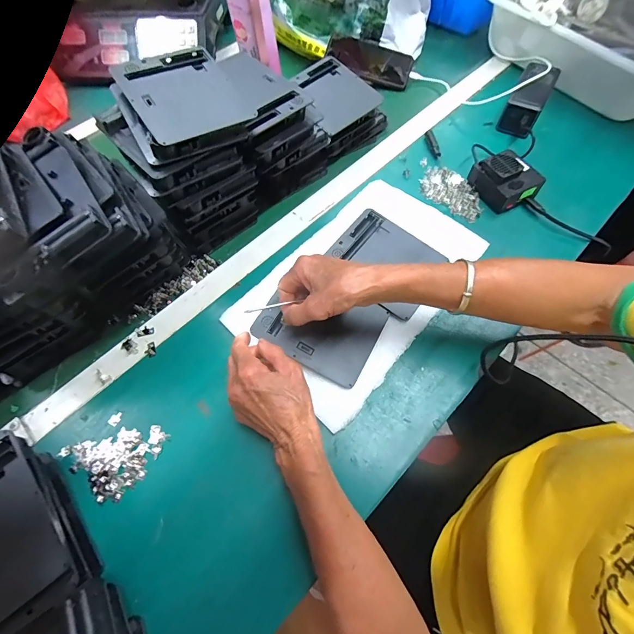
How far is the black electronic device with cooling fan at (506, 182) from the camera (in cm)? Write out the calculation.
Opposite edges: (483, 159), (533, 198)
Actual size ≈ 9.3 cm
Size in pixels = √((533 - 483)² + (198 - 159)²) = 63 px
Focal length ≈ 340 px
Depth = focal length · actual size / size in pixels = 340 · 9.3 / 63 = 50.2 cm
